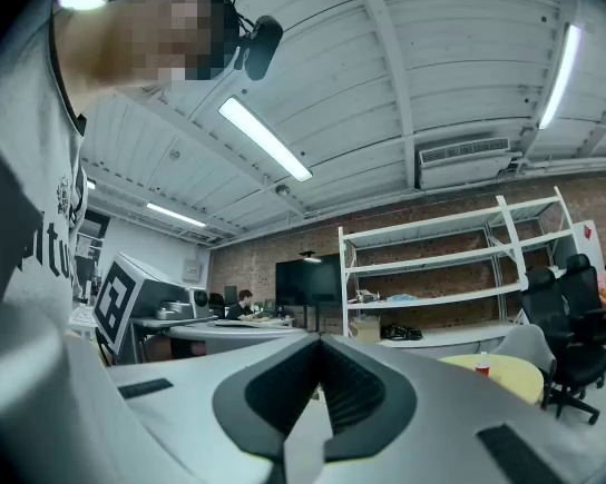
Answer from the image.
The camera is separated from pixel (272,210) by 3.54 m.
Relative to the camera, pixel (302,134) sits at a depth of 1.79 m.
The picture puts pixel (374,331) at a depth of 1.56 m.
Pixel (460,238) lies at roughly 1.80 m from the camera.
The depth at pixel (209,189) is 2.79 m.
In this image, the depth of pixel (235,244) is roughly 4.48 m.
